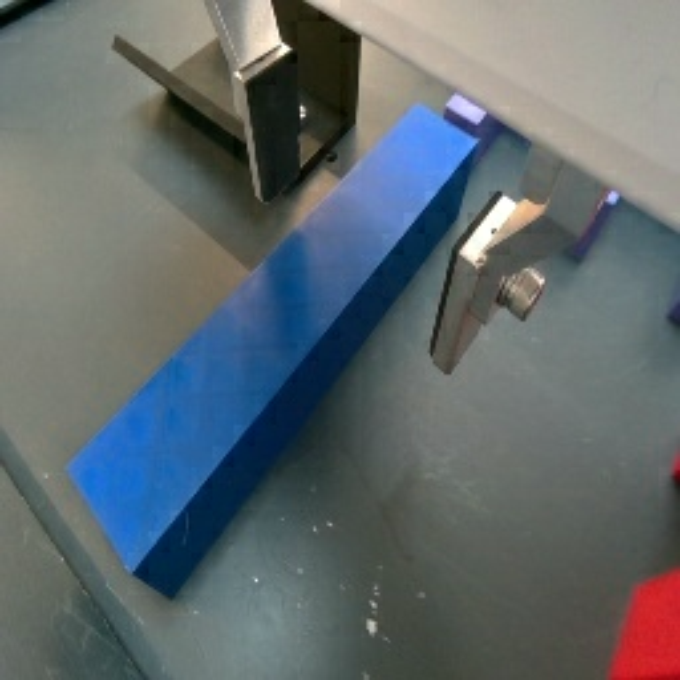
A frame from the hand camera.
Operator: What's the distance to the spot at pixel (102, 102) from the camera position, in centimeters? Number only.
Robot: 27.7
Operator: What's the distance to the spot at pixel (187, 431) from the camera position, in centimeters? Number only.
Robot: 13.8
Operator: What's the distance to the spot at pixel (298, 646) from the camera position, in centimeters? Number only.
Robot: 14.3
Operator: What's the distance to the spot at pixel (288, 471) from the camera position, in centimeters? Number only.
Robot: 17.0
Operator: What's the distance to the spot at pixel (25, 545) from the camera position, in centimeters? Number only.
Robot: 14.4
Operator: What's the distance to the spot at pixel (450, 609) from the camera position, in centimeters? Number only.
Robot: 14.8
